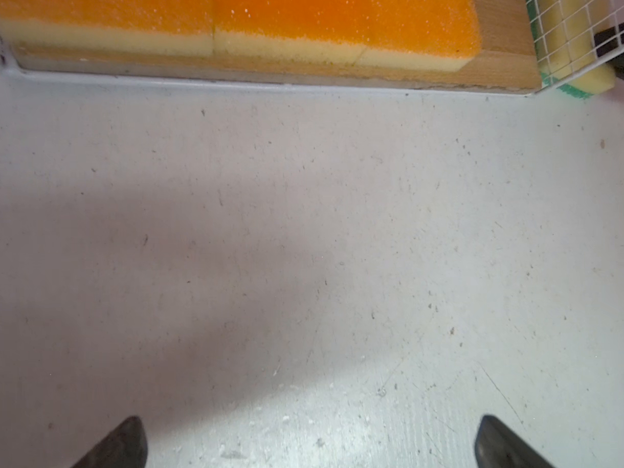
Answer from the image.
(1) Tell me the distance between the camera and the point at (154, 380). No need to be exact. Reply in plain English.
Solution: Its depth is about 133 mm.
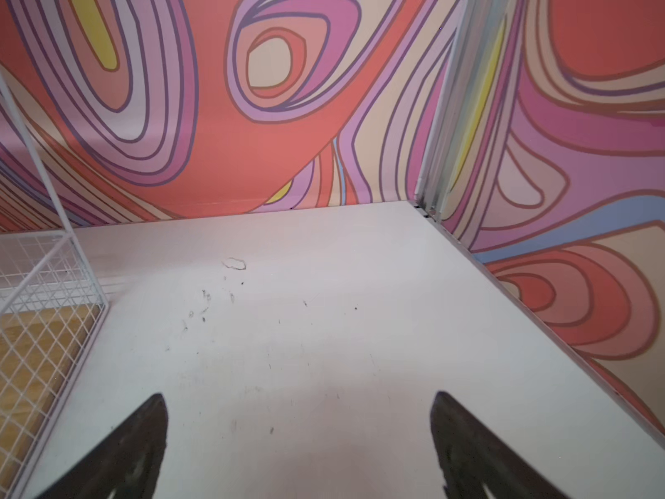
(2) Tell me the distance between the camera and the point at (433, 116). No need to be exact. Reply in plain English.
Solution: Its depth is about 439 mm.
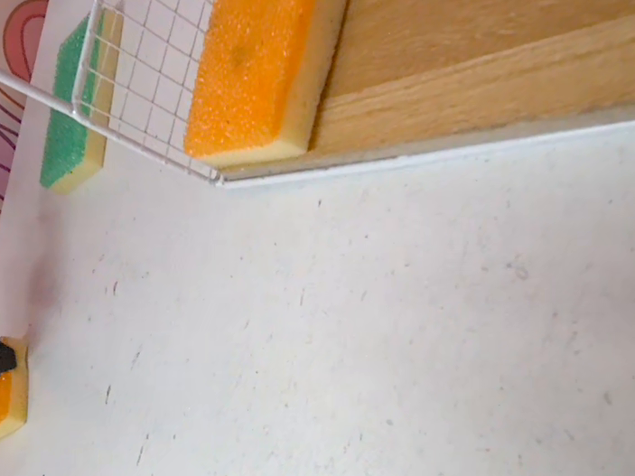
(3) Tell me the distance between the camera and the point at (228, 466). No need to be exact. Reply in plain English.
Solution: Its depth is about 247 mm.
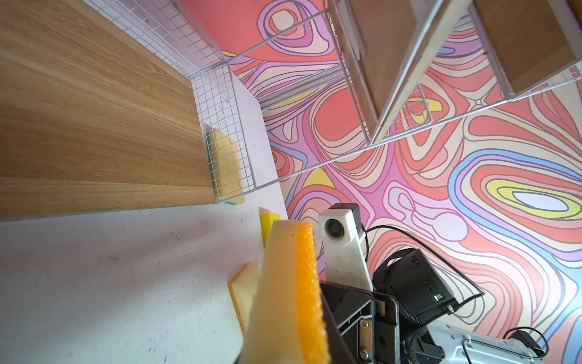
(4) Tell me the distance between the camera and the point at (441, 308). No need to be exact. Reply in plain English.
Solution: Its depth is about 238 mm.
